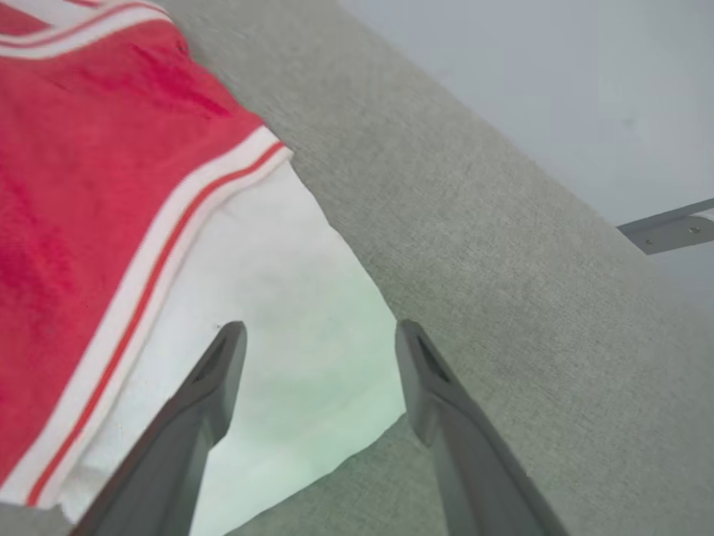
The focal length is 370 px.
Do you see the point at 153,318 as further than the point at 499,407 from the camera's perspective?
No

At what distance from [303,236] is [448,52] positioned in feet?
0.85

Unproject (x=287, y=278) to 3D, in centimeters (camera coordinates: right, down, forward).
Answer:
(-3.3, 0.5, 17.0)

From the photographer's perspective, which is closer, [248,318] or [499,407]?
[248,318]

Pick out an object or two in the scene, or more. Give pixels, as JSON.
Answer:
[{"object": "grey metal bracket", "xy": [677, 227]}]

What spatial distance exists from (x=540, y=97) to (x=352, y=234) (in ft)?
0.84

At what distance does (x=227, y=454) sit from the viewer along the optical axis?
0.479 ft

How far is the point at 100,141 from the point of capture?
156 mm

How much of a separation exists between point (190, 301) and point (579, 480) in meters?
0.22

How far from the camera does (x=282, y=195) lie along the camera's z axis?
18.0 cm

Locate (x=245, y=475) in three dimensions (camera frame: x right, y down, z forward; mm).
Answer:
(-46, 86, 148)

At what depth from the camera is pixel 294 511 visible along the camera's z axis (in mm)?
153

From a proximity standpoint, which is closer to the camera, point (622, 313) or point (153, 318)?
point (153, 318)

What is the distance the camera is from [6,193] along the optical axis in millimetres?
133

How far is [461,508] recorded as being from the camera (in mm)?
64

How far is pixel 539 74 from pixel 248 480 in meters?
0.36

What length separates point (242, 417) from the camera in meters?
0.15

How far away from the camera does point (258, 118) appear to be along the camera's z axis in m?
0.18
